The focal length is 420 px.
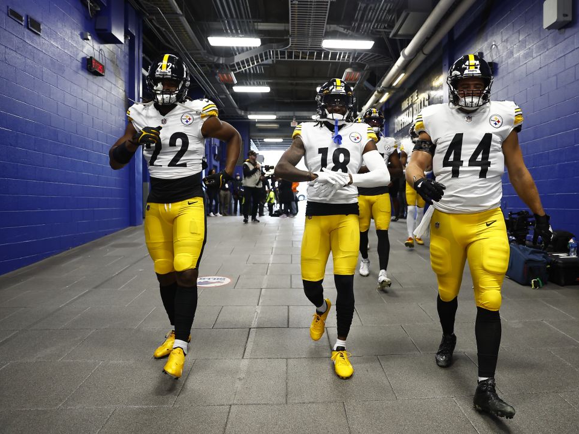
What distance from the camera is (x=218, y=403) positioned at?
8.03 ft

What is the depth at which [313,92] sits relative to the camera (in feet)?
70.1

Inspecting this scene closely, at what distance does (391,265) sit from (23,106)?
592cm

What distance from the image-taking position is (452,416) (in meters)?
2.23

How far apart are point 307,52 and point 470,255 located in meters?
12.2

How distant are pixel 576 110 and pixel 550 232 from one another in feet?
14.0

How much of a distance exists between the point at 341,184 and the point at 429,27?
863 centimetres

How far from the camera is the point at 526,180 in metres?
2.65

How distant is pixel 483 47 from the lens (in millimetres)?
8872

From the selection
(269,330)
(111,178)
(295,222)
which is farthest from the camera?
(295,222)

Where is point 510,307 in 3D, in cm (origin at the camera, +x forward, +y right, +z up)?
(416, 228, -94)

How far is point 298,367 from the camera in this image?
2922 mm

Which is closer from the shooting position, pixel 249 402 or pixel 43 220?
pixel 249 402

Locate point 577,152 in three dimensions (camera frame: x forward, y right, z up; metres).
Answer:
(5.71, 4.11, 0.92)

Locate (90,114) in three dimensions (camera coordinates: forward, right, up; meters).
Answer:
(8.58, -3.94, 2.03)

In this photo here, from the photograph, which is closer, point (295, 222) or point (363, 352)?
point (363, 352)

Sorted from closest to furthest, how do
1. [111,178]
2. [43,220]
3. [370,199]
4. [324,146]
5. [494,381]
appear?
[494,381], [324,146], [370,199], [43,220], [111,178]

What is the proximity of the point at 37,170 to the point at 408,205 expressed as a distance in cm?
598

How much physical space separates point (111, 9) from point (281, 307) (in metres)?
7.66

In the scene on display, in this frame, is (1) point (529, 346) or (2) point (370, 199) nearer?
(1) point (529, 346)

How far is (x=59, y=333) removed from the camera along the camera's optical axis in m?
3.69

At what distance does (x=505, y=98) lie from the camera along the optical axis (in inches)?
309

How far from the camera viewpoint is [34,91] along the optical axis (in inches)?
260
